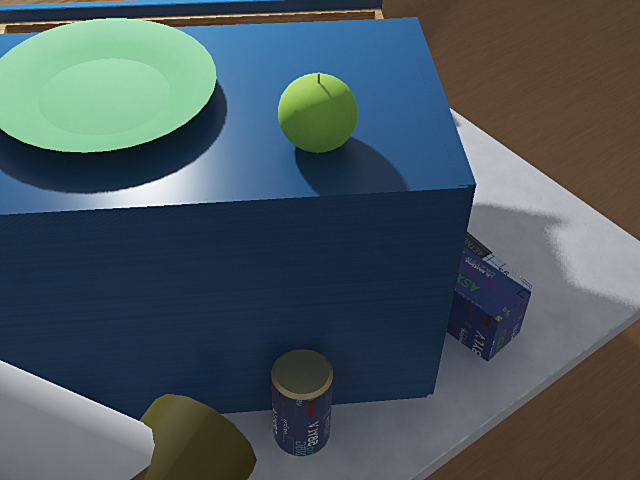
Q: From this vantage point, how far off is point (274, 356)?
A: 941 millimeters
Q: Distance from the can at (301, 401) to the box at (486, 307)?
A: 274 millimeters
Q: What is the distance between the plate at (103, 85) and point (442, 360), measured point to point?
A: 525 millimeters
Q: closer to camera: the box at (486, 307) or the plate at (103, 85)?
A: the plate
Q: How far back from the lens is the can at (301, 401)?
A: 889 millimeters
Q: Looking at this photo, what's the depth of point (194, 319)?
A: 881 millimeters
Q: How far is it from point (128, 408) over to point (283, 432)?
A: 185 millimeters
